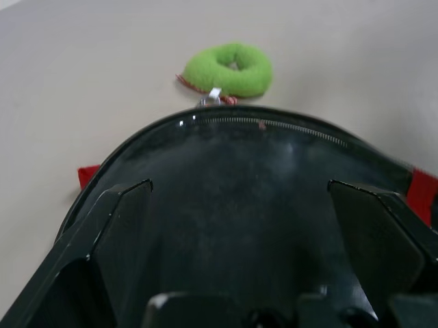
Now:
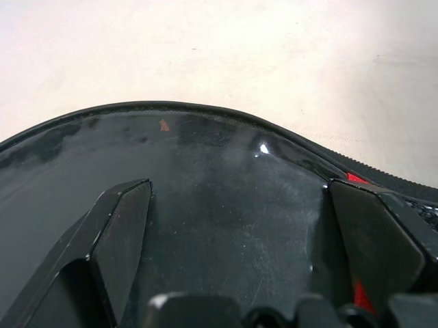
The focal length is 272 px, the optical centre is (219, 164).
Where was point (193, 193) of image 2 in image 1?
[289, 177]
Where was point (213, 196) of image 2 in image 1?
[305, 181]
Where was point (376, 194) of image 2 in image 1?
on the gripper
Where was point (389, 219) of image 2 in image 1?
on the gripper
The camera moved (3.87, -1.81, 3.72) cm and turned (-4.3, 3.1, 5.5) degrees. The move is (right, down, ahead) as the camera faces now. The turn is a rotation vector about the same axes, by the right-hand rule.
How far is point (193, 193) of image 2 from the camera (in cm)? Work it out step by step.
Same point in image 1: (289, 177)
Lens distortion: small
Without the rotation = (289, 177) rotated by (4.3, -3.1, -5.5) degrees = (273, 151)
Parallax in x = 273 - 193 = 80 px
Pixels from centre = 273 - 219 = 54 px
Depth = (focal length * move right - pixels from centre * move ahead) / parallax = (272 * 3.87 - 54 * 3.72) / 80 = (1052.64 - 200.88) / 80 = 851.76 / 80 = 10.6 cm
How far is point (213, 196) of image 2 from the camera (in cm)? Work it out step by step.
Same point in image 1: (305, 181)
Lens distortion: small
Without the rotation = (305, 181) rotated by (4.3, -3.1, -5.5) degrees = (289, 153)
Parallax in x = 289 - 213 = 76 px
Pixels from centre = 289 - 219 = 70 px
Depth = (focal length * move right - pixels from centre * move ahead) / parallax = (272 * 3.87 - 70 * 3.72) / 76 = (1052.64 - 260.4) / 76 = 792.24 / 76 = 10.4 cm
